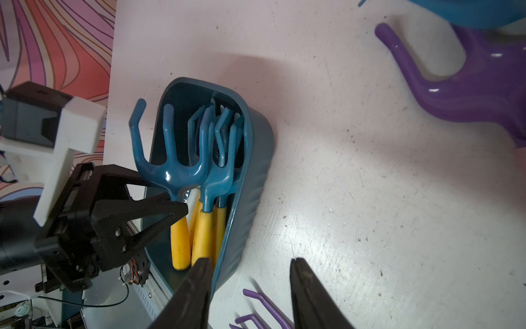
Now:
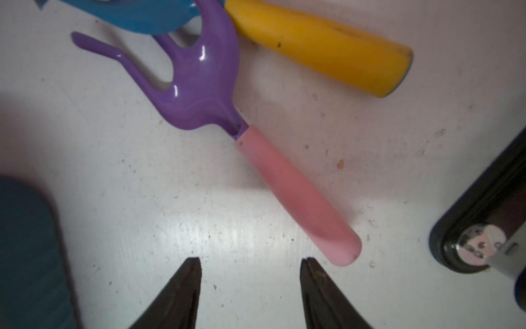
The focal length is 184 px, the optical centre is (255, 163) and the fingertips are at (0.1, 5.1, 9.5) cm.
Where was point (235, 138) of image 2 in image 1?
[519, 145]
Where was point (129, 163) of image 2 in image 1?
[352, 134]
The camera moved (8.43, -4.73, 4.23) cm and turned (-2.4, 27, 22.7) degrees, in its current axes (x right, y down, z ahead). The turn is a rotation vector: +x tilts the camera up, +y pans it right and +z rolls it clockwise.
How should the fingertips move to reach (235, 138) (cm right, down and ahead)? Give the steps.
Same point in image 1: (519, 145)
Lens distortion: small
Without the rotation = (519, 145) rotated by (2.4, -27, -22.7) degrees = (339, 91)
Shift in x = 339 - 235 = 104 px
Pixels from centre = 339 - 255 = 84 px
Depth = (focal length * move right - pixels from centre * move ahead) / shift = (184 * 8.43 - 84 * 4.23) / 104 = (1551.12 - 355.32) / 104 = 1195.8 / 104 = 11.5 cm
Right of the camera = (x - centre x) * depth / focal length = (235 - 255) * 11.5 / 184 = -1.2 cm
Down from the camera = (y - centre y) * depth / focal length = (138 - 163) * 11.5 / 184 = -1.6 cm
From the fingertips = (right, down, depth) - fingertips = (-1.2, -1.6, 11.5) - (0.1, 5.1, 9.5) = (-1.3, -6.7, 2.0) cm
Would closing now pinch that exact spot? no
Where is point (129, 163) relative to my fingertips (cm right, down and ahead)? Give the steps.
Same point in image 1: (352, 134)
Lens distortion: small
Without the rotation = (352, 134) rotated by (2.4, -27, -22.7) degrees = (242, 114)
Shift in x = 242 - 129 = 113 px
Pixels from centre = 242 - 255 = -13 px
Depth = (focal length * move right - pixels from centre * move ahead) / shift = (184 * 8.43 - (-13) * 4.23) / 113 = (1551.12 - (-54.99)) / 113 = 1606.11 / 113 = 14.2 cm
Right of the camera = (x - centre x) * depth / focal length = (129 - 255) * 14.2 / 184 = -9.7 cm
Down from the camera = (y - centre y) * depth / focal length = (163 - 163) * 14.2 / 184 = 0.0 cm
From the fingertips = (right, down, depth) - fingertips = (-9.7, 0.0, 14.2) - (0.1, 5.1, 9.5) = (-9.8, -5.1, 4.7) cm
Would closing now pinch that exact spot? no
